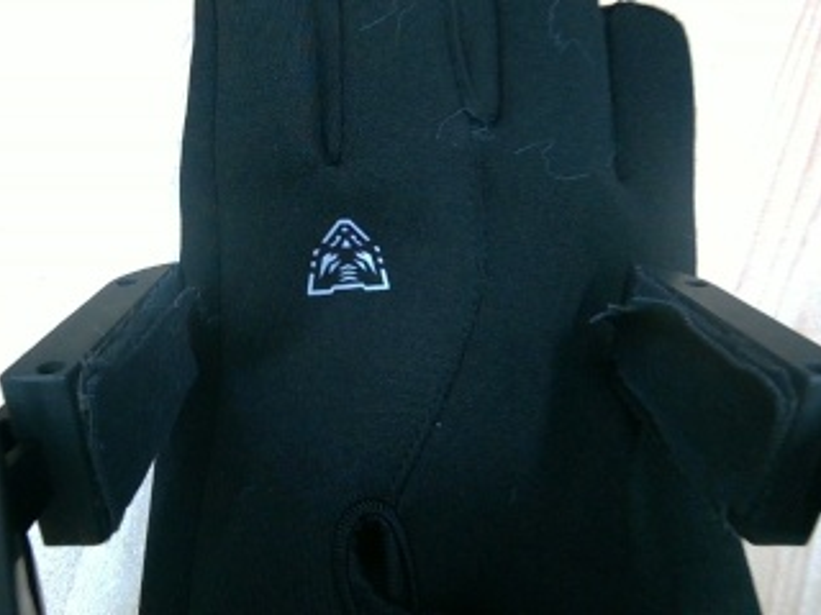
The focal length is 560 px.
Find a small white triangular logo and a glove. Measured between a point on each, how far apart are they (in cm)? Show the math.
Small white triangular logo: at (347, 267), depth: about 10.6 cm
Glove: at (414, 467), depth: about 9.6 cm
Offset across the image: about 3.7 cm
Depth offset = 10.6 - 9.6 = 1.0 cm
Total distance = sqrt(offset across the image^2 + depth offset^2) = sqrt(3.7^2 + 1.0^2) = 3.8 cm
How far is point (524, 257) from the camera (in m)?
0.108
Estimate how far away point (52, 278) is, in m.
0.118
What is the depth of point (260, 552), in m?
0.093
